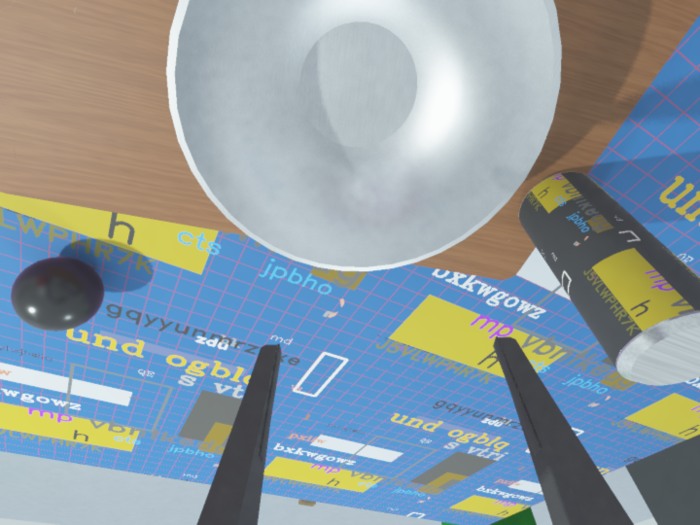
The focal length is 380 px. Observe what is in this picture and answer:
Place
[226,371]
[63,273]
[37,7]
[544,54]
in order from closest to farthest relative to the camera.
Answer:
[544,54] → [37,7] → [63,273] → [226,371]

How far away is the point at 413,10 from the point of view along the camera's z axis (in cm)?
18.9

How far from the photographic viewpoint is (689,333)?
15.9 centimetres

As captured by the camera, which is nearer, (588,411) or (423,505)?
(588,411)

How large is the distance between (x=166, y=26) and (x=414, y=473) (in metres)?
0.625

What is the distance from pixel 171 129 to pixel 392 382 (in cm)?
32.5

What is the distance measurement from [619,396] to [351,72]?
482mm

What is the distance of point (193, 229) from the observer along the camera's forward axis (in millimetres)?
280

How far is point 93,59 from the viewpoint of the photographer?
0.675 ft

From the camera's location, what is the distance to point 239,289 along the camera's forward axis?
12.63 inches

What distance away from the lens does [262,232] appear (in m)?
0.208

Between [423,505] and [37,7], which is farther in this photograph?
[423,505]

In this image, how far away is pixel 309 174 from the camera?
0.237 meters

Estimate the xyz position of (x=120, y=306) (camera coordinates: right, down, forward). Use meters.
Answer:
(-0.202, 0.039, 0.330)

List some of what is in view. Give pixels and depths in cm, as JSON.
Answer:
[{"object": "bowl", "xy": [362, 118], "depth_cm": 22.6}, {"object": "can", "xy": [617, 278], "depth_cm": 18.4}, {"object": "ball", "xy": [57, 294], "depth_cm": 25.8}]

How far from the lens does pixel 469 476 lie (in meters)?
0.597

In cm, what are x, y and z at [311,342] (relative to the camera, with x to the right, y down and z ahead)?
(-3.8, 7.9, 37.0)

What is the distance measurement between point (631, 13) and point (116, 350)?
1.535 feet
